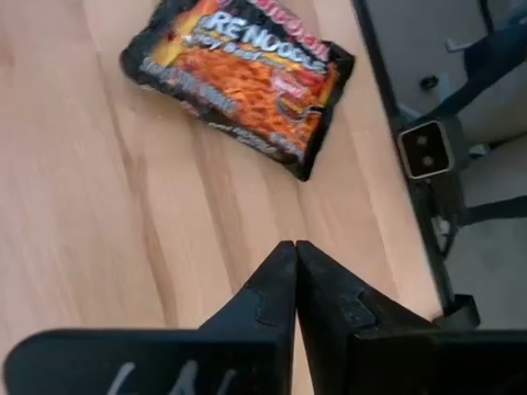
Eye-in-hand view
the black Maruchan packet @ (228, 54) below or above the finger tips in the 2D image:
Above
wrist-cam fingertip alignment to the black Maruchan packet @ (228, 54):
Left: 35 mm, up: 66 mm
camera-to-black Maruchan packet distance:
240 mm
